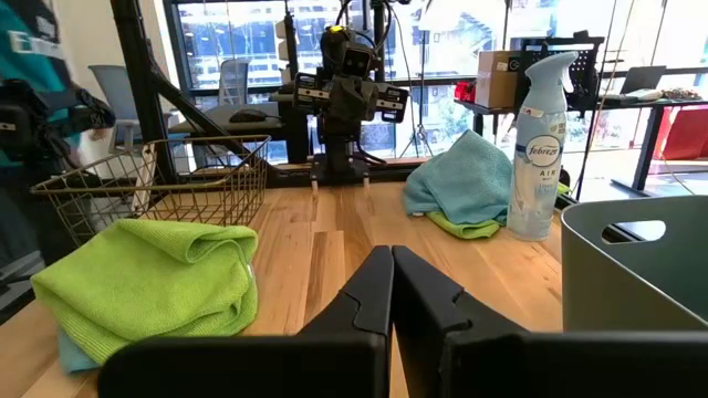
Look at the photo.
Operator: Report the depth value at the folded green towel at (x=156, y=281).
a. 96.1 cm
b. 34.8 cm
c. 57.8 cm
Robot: b
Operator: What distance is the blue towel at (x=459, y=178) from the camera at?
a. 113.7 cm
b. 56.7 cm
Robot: b
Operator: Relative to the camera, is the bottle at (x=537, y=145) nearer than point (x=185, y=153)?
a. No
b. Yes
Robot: b
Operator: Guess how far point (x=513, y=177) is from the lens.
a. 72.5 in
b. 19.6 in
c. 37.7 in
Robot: b
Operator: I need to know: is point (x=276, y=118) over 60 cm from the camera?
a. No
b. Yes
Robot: b
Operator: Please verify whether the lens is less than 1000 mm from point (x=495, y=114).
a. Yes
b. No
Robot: b
